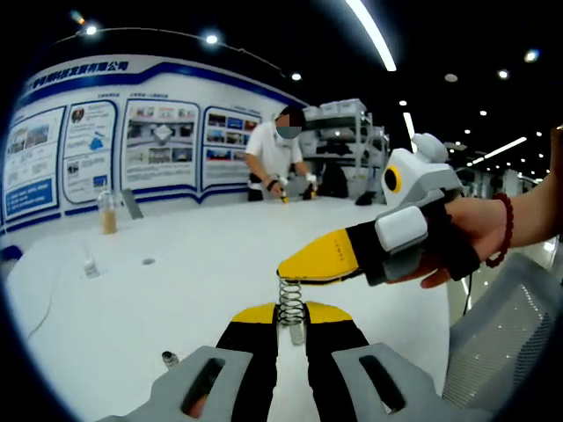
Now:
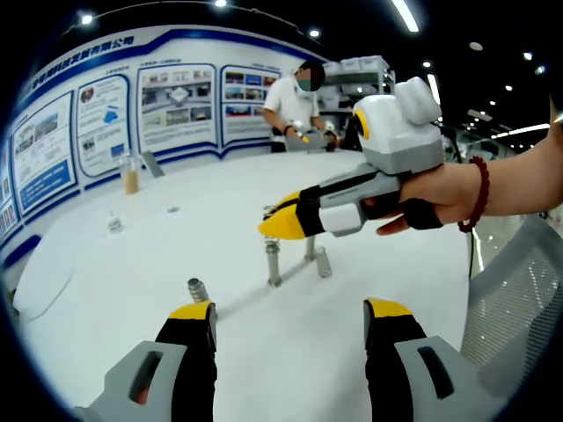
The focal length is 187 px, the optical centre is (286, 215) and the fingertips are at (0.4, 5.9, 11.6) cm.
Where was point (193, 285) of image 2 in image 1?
[167, 358]
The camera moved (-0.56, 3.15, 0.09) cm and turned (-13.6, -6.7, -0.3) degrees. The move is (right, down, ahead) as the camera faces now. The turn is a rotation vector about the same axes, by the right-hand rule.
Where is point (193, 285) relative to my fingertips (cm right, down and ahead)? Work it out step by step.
Match in image 1: (167, 358)
Lens distortion: too large to triangulate
Depth ≈ 14.0 cm
Right of the camera ≈ -8.1 cm
Down from the camera ≈ 6.1 cm
Offset = (right, down, depth) - fingertips = (-8.1, 6.1, 14.0) - (0.4, 5.9, 11.6) = (-8.5, 0.2, 2.4) cm
If I closed now, would that point be between the fingertips? no
